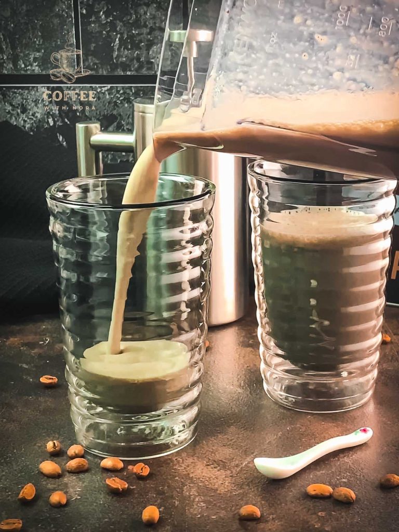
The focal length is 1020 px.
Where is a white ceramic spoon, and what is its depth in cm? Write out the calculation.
Position in the image: (310, 454)
Opposite edges: (260, 472), (372, 432)
Apparent span = sqrt((372 - 260)**2 + (472 - 432)**2) = 119 px
Real span ~ 6.0 cm
Depth = focal length * real span / apparent span = 1020 * 6.0 / 119 = 51.4 cm
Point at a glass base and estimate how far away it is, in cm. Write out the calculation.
Position in the image: (133, 430)
Opposite edges: (74, 427), (196, 433)
Apparent span = sqrt((196 - 74)**2 + (433 - 427)**2) = 122 px
Real span ~ 6.3 cm
Depth = focal length * real span / apparent span = 1020 * 6.3 / 122 = 52.7 cm
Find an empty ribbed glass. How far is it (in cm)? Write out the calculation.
Position in the image: (151, 317)
Opposite edges: (125, 176), (136, 457)
Apparent span = sqrt((136 - 125)**2 + (457 - 176)**2) = 281 px
Real span ~ 14.4 cm
Depth = focal length * real span / apparent span = 1020 * 14.4 / 281 = 52.3 cm
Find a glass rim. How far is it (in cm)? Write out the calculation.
Position in the image: (129, 205)
Opposite edges: (45, 194), (215, 189)
Apparent span = sqrt((215 - 45)**2 + (194 - 189)**2) = 170 px
Real span ~ 8.4 cm
Depth = focal length * real span / apparent span = 1020 * 8.4 / 170 = 50.4 cm
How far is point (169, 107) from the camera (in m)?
0.50
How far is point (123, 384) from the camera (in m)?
0.51
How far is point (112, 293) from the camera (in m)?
0.52
